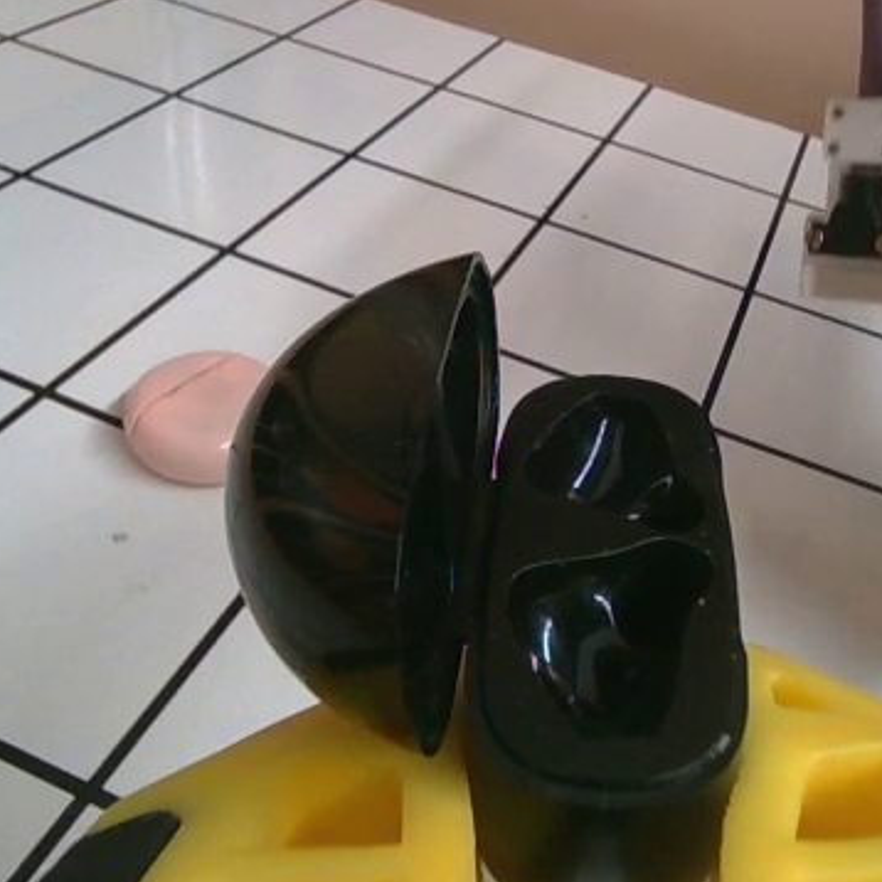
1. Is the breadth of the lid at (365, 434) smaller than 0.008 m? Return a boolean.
False
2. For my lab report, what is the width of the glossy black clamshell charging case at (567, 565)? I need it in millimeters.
44 mm
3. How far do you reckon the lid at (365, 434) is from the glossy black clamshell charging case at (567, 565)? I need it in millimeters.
19 mm
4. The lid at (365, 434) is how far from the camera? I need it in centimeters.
6.7 cm
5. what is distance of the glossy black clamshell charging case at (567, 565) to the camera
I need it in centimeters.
7.5 cm
